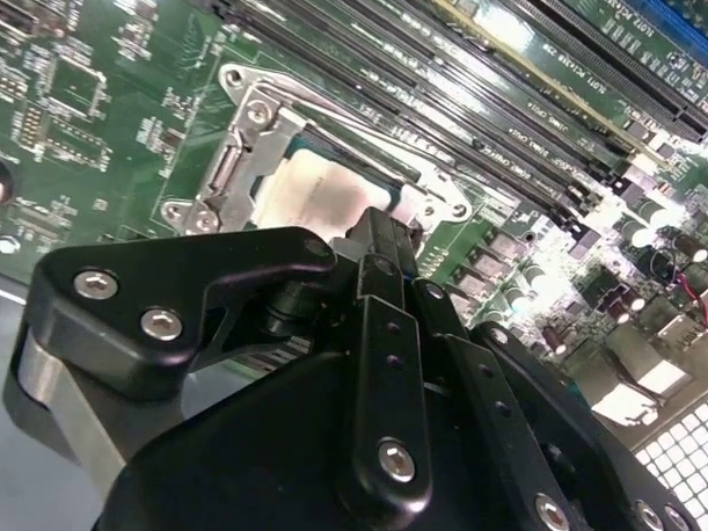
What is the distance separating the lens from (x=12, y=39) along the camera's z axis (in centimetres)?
14.5

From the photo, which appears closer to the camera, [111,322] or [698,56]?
[111,322]

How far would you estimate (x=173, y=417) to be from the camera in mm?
69

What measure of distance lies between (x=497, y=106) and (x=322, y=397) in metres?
0.12

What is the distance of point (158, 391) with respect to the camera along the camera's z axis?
68 mm

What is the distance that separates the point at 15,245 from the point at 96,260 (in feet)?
0.47

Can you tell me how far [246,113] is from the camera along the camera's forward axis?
154 mm

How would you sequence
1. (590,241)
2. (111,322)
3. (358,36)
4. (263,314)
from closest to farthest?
(111,322), (263,314), (358,36), (590,241)

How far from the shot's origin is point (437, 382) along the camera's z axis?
9.8cm

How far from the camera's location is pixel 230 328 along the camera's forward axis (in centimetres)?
9.8

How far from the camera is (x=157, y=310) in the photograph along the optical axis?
72 millimetres

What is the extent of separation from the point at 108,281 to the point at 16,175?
134 millimetres

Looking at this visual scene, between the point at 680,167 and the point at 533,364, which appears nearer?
the point at 533,364

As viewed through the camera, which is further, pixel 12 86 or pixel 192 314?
pixel 12 86

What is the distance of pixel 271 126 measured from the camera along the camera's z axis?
15.5cm

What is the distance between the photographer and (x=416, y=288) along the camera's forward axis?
12.6 centimetres

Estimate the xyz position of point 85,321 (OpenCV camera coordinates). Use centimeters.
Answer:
(-3.8, 0.8, 6.4)

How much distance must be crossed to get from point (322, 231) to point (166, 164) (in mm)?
63

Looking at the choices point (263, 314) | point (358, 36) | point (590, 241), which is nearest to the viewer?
point (263, 314)

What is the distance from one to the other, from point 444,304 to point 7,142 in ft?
0.54

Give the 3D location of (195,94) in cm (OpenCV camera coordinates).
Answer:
(-5.4, -5.9, 15.5)

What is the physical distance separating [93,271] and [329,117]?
4.16 inches

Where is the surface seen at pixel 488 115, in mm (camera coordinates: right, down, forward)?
(47, -53, 160)
